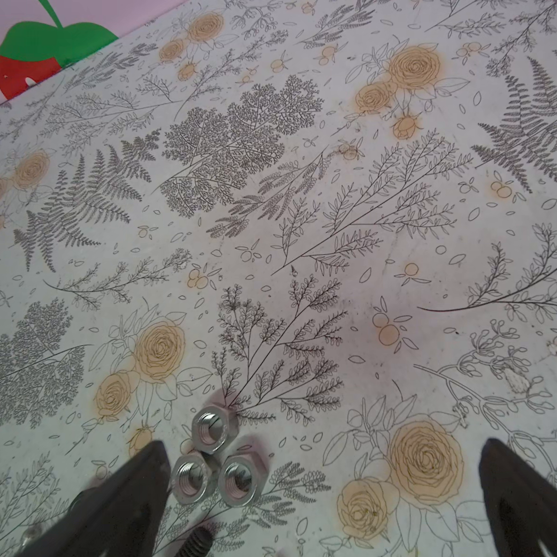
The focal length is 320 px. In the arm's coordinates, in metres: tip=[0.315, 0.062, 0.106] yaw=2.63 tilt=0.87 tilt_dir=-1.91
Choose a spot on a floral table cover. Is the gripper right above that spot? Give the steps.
Floral table cover: pixel (385, 224)
Going straight down, the gripper lands at: (359, 441)
Offset right in the image ≈ 0.022 m
Offset up in the image ≈ 0.128 m
Image right, in the arm's axes = (cos(yaw), sin(yaw)) = (cos(2.63), sin(2.63)) = (-0.872, 0.490)
Image up, in the arm's axes = (-sin(yaw), cos(yaw)) = (-0.490, -0.872)
Move = offset right × image right + offset up × image up = 0.022 × (-0.872, 0.490) + 0.128 × (-0.490, -0.872) = (-0.082, -0.101) m
Goal = tip + move = (0.315, 0.062) + (-0.082, -0.101) = (0.233, -0.039) m
Length of the move = √((-0.082)² + (-0.101)²) = 0.130 m
Lined up (within 0.02 m)? 0.130 ≥ 0.02, so no
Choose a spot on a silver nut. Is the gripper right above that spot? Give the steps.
Silver nut: pixel (214, 426)
Going straight down, the gripper lands at: (359, 441)
Offset right in the image ≈ -0.090 m
Offset up in the image ≈ 0.007 m
Image right, in the arm's axes = (cos(yaw), sin(yaw)) = (cos(2.63), sin(2.63)) = (-0.872, 0.490)
Image up, in the arm's axes = (-sin(yaw), cos(yaw)) = (-0.490, -0.872)
Move = offset right × image right + offset up × image up = -0.090 × (-0.872, 0.490) + 0.007 × (-0.490, -0.872) = (0.075, -0.050) m
Goal = tip + move = (0.315, 0.062) + (0.075, -0.050) = (0.390, 0.012) m
Length of the move = √(0.075² + (-0.050)²) = 0.090 m
Lined up (within 0.02 m)? 0.090 ≥ 0.02, so no
